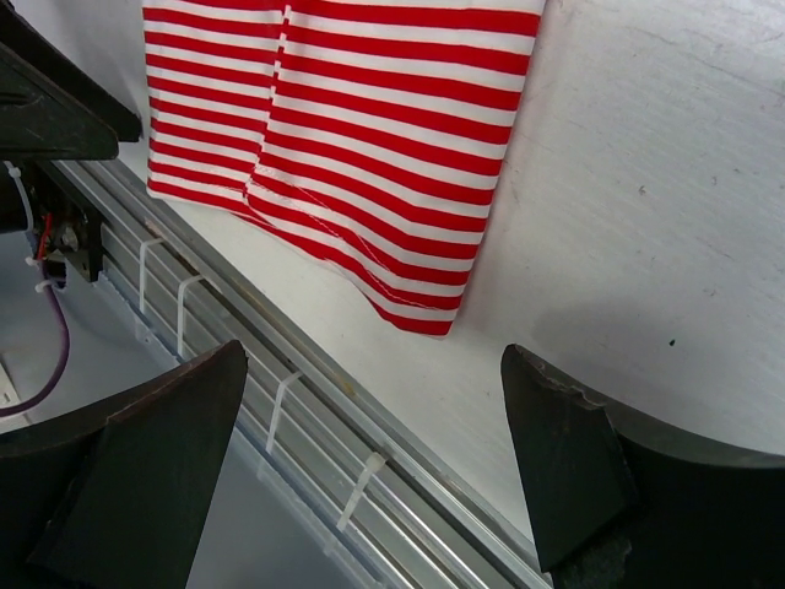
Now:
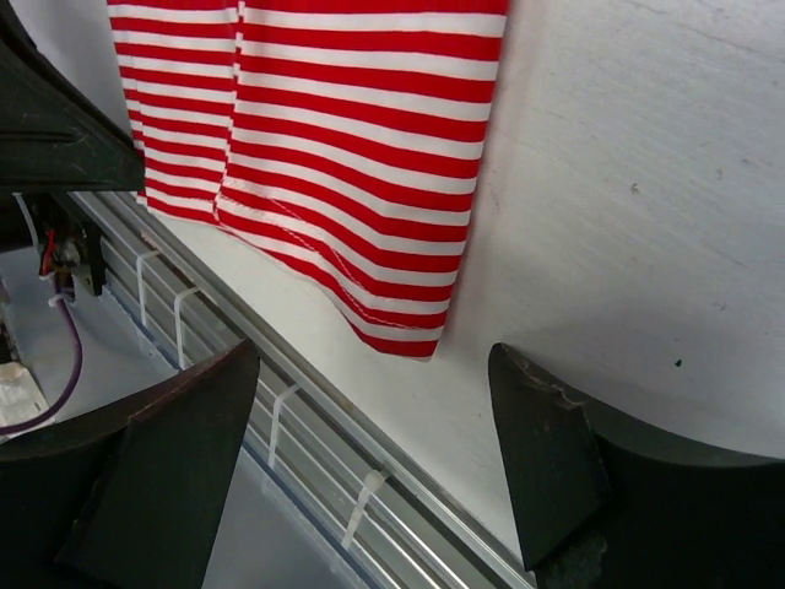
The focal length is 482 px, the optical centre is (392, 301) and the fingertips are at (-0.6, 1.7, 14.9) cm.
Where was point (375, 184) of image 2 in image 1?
[407, 177]
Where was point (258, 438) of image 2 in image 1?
[257, 425]
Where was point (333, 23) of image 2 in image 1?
[374, 32]
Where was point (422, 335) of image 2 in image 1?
[440, 315]
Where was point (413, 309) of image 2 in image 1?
[434, 291]
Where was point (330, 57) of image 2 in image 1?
[370, 61]
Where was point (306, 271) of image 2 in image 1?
[329, 256]
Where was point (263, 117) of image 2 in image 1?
[299, 111]
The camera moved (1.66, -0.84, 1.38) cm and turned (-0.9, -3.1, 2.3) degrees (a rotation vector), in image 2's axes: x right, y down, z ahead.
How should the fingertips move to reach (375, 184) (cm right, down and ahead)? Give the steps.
In image 1: (407, 177)
Lens distortion: small
Corrected for the turn = (407, 177) rotated by (0.9, 3.1, -2.3) degrees = (428, 167)
Shift in x = 428 - 375 = 53 px
Pixels from centre = 428 - 392 = 36 px
Depth = (focal length * move right - pixels from centre * move ahead) / shift = (482 * 1.66 - 36 * 1.38) / 53 = (800.12 - 49.68) / 53 = 750.44 / 53 = 14.2 cm
Right of the camera = (x - centre x) * depth / focal length = (375 - 392) * 14.2 / 482 = -0.5 cm
Down from the camera = (y - centre y) * depth / focal length = (184 - 301) * 14.2 / 482 = -3.4 cm
From the fingertips = (right, down, depth) - fingertips = (-0.5, -3.4, 14.2) - (-0.6, 1.7, 14.9) = (0.1, -5.1, -0.7) cm
Between the fingers? no
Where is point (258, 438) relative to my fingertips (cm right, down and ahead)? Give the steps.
In image 1: (257, 425)
Lens distortion: small
Corrected for the turn = (257, 425) rotated by (0.9, 3.1, -2.3) degrees = (290, 420)
Shift in x = 290 - 258 = 32 px
Pixels from centre = 290 - 392 = -102 px
Depth = (focal length * move right - pixels from centre * move ahead) / shift = (482 * 1.66 - (-102) * 1.38) / 32 = (800.12 - (-140.76)) / 32 = 940.88 / 32 = 29.4 cm
Right of the camera = (x - centre x) * depth / focal length = (258 - 392) * 29.4 / 482 = -8.2 cm
Down from the camera = (y - centre y) * depth / focal length = (438 - 301) * 29.4 / 482 = 8.4 cm
From the fingertips = (right, down, depth) - fingertips = (-8.2, 8.4, 29.4) - (-0.6, 1.7, 14.9) = (-7.6, 6.7, 14.5) cm
Between the fingers? no
